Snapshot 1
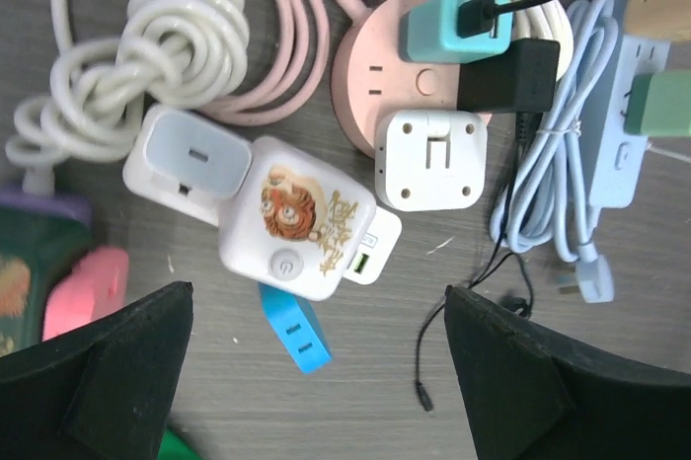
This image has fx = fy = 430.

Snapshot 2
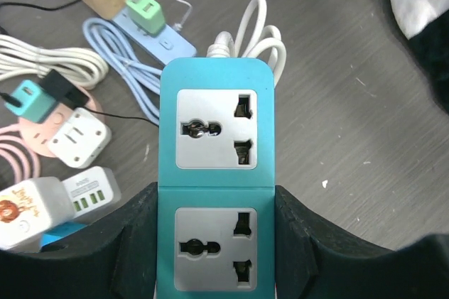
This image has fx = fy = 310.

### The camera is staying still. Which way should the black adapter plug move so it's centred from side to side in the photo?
Right

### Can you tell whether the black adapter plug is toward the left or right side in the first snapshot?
Right

